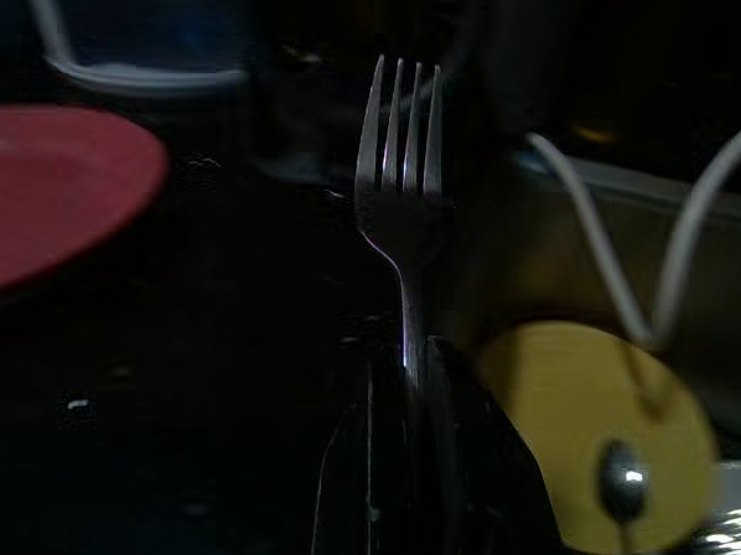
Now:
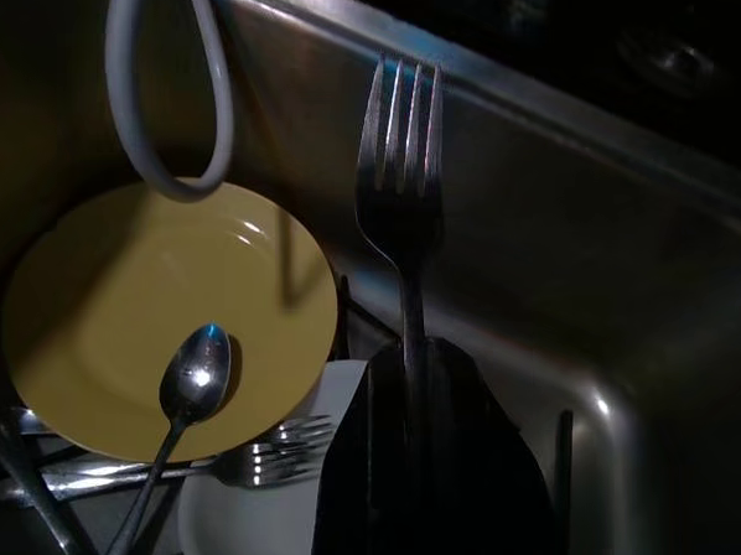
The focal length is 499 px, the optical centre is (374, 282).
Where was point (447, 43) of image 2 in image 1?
out of view
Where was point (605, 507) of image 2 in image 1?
out of view
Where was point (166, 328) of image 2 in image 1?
[575, 451]
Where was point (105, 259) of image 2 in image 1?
[509, 399]
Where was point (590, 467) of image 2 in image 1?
out of view
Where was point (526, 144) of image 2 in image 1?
out of view
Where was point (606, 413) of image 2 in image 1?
out of view
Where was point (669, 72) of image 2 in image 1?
out of view
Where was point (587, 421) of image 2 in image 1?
out of view
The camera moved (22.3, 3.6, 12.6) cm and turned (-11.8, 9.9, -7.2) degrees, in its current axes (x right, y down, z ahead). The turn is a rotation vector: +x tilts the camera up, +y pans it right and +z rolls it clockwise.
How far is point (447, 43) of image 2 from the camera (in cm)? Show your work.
Match in image 1: out of view, so can't triangulate
Depth ≈ 31.8 cm
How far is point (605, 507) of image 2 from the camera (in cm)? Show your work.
Match in image 1: out of view, so can't triangulate
Depth ≈ 34.1 cm
